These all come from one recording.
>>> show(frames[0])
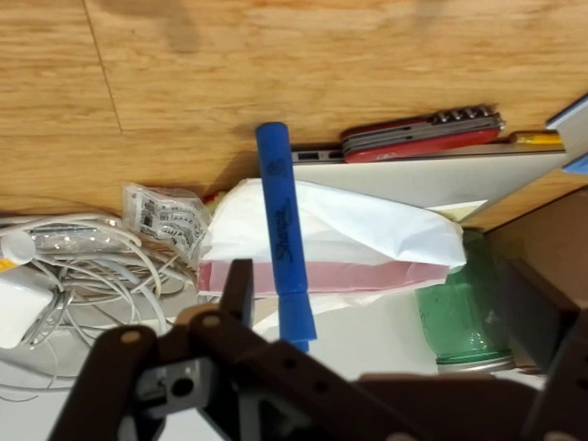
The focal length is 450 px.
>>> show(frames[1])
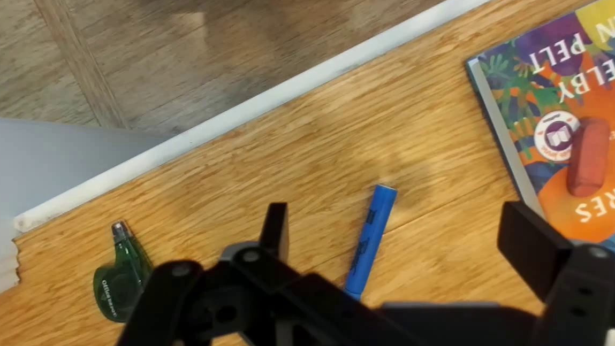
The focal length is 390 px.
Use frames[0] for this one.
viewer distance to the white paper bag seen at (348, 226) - 12.8 inches
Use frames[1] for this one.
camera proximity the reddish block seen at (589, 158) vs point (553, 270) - point (553, 270)
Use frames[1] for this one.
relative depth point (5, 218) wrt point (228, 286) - 9.6 inches
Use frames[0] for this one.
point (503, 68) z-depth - 8.7 inches
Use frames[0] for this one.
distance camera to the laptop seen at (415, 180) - 12.1 inches
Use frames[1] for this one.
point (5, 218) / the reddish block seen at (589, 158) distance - 18.9 inches
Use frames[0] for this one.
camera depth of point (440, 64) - 8.2 inches
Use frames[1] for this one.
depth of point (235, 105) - 44.1 inches
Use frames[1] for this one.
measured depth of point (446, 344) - 3.3 inches
